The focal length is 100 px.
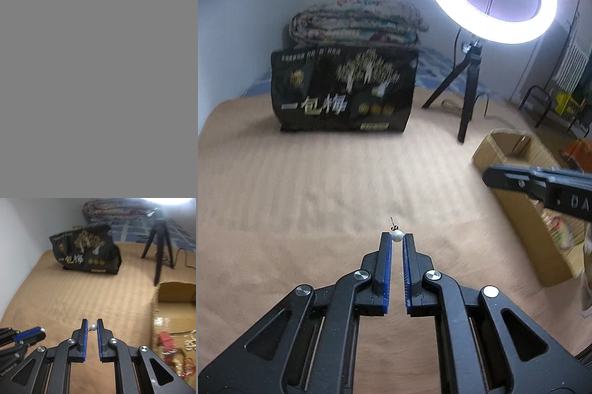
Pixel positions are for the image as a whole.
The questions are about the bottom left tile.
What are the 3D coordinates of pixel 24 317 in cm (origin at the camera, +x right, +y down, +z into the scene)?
(-23.4, 6.9, 24.7)

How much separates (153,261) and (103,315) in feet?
0.806

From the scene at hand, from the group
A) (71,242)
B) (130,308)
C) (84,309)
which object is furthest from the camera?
(71,242)

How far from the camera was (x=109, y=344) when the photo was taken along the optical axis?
0.078m

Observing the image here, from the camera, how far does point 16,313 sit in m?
0.265

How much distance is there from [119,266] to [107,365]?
10.35 inches

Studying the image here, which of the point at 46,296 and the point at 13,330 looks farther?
the point at 46,296

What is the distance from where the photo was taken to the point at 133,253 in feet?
1.053

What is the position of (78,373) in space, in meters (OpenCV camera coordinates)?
(-0.035, 0.147, 0.142)

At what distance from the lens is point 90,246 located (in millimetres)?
259

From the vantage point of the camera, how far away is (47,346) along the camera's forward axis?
18.4 centimetres

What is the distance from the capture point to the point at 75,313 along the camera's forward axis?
22.3cm

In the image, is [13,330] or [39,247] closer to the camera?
[13,330]

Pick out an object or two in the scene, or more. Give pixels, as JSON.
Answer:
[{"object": "open cardboard box", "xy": [179, 311]}]

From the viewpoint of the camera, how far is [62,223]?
0.579 m

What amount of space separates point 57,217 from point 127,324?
80.3 cm

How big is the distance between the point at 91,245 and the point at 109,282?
0.118m

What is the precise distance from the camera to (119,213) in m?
0.680
